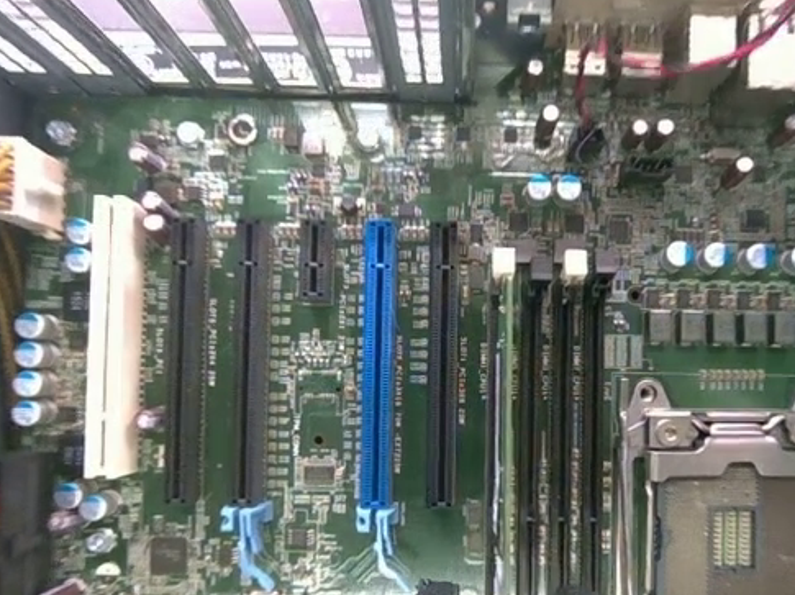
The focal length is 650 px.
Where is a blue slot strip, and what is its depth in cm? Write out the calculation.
Location: (381, 233)
Edge pixels: (375, 512), (380, 220)
Size in pixels = sqrt((380 - 375)**2 + (512 - 220)**2) = 292 px
Physical size ~ 9.1 cm
Distance from the camera = focal length * physical size / size in pixels = 650 * 9.1 / 292 = 20.3 cm
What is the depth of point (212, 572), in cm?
20.6
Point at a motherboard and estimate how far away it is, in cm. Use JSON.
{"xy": [515, 354], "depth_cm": 20.9}
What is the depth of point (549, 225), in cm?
21.3
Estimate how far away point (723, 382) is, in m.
0.21
